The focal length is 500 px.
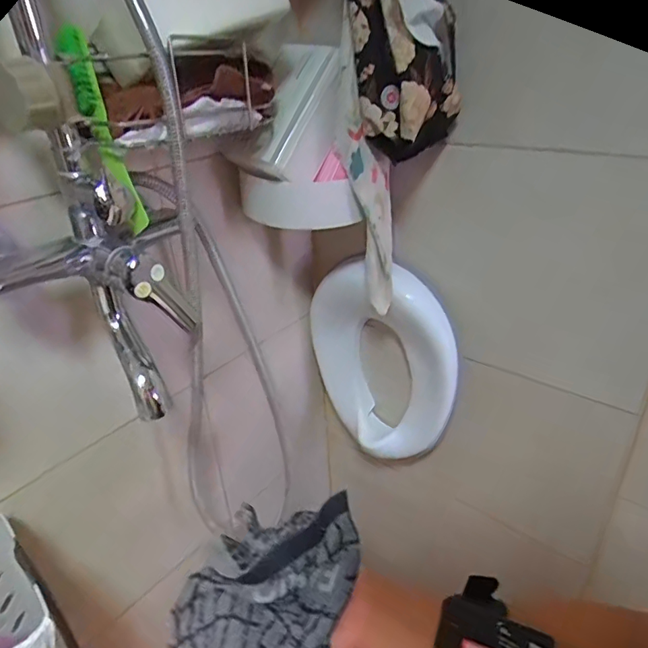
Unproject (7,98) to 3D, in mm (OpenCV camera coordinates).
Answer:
(-230, -164, 364)

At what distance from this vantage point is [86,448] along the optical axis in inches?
24.06

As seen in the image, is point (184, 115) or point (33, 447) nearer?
point (184, 115)

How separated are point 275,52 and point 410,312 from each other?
13.99 inches

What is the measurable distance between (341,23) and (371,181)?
150mm

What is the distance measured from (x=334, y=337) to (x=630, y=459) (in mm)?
481

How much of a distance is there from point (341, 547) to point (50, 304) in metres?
0.364

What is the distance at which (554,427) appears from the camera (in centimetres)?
76.0

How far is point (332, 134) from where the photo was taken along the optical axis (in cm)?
52.5

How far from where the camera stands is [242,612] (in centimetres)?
36.4

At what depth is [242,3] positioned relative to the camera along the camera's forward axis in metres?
0.435

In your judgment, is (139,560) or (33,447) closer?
(33,447)

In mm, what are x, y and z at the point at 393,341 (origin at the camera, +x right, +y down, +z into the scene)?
(101, 25, 728)

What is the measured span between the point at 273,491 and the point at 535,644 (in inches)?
20.98

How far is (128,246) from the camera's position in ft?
1.431

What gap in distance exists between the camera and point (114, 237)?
0.447m

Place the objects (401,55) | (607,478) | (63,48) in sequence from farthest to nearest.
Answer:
1. (607,478)
2. (401,55)
3. (63,48)

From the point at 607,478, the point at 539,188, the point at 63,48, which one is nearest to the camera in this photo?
the point at 63,48

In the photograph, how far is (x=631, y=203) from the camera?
552 mm

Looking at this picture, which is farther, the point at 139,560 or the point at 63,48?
the point at 139,560

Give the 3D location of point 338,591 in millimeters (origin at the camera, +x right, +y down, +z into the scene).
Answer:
(11, 195, 365)

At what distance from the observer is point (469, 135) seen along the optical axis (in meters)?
0.498

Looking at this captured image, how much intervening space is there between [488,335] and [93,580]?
2.358 feet
